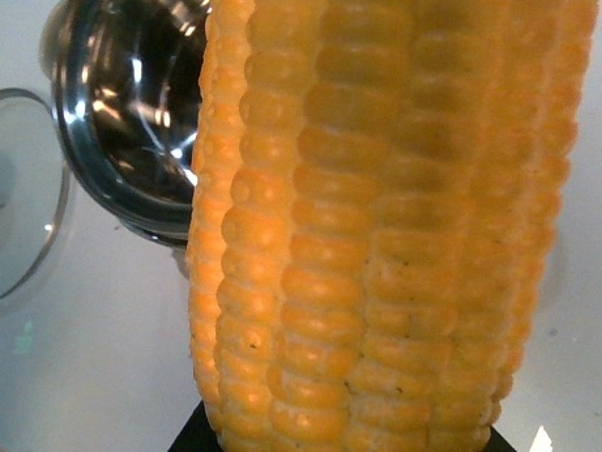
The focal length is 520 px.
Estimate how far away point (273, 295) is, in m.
0.062
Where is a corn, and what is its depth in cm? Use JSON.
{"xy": [388, 242], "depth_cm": 5.8}
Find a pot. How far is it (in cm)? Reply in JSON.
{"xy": [126, 73], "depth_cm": 37.1}
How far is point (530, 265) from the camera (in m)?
0.064
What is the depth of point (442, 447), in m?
0.062
